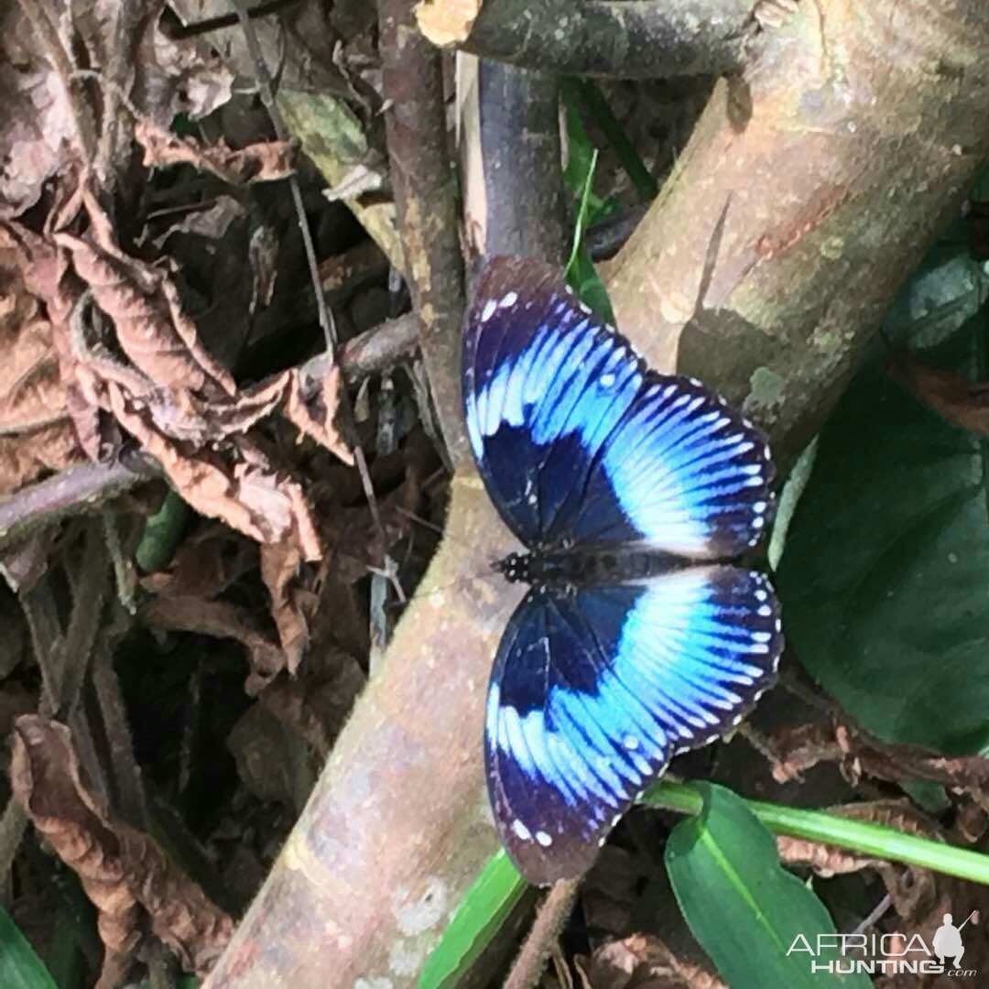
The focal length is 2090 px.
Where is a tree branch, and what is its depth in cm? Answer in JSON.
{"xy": [509, 160], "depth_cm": 26.9}
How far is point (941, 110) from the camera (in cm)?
25.2
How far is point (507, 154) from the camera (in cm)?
26.8
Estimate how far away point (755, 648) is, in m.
0.270
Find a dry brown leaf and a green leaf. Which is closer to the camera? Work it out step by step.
Dry brown leaf: at (110, 857), depth ~ 30.8 cm
Green leaf: at (584, 215), depth ~ 26.1 cm
Compare the depths: 26.1 < 30.8
Closer: green leaf
